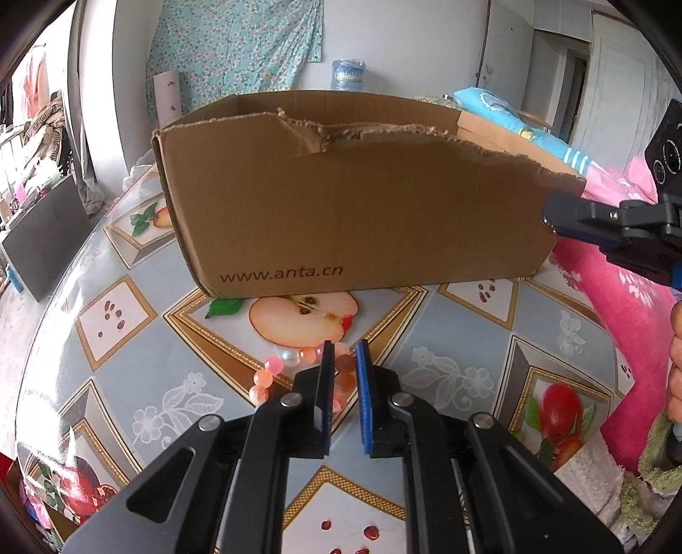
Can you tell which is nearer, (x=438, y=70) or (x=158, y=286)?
(x=158, y=286)

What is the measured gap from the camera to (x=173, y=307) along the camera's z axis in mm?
162

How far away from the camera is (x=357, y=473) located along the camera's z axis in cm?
10.5

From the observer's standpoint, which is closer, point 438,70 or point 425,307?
point 425,307

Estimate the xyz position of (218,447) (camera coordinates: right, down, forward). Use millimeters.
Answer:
(-36, 47, 61)

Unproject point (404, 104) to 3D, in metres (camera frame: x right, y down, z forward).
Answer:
(0.079, -0.232, 0.268)

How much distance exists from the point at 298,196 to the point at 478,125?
289mm

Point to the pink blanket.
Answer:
(618, 319)

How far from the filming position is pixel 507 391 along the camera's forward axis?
137 millimetres

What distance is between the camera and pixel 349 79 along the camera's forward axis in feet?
4.627

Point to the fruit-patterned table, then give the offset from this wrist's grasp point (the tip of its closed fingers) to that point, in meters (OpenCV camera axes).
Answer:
[469,375], offset (0.080, 0.020, 0.015)

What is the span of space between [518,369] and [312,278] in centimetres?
15.7

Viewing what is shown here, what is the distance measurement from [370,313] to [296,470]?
108 millimetres

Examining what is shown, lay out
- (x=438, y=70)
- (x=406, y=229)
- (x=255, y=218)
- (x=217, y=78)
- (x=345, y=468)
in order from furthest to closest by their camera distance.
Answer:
(x=438, y=70), (x=217, y=78), (x=406, y=229), (x=255, y=218), (x=345, y=468)

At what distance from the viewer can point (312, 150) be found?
4.20 inches

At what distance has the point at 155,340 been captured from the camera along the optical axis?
0.466 ft

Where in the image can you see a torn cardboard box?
(350, 212)

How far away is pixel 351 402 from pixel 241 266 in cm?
10.1

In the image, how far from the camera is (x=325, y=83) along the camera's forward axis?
1539 millimetres

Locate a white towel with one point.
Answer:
(584, 469)

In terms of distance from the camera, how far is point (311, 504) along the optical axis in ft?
0.300
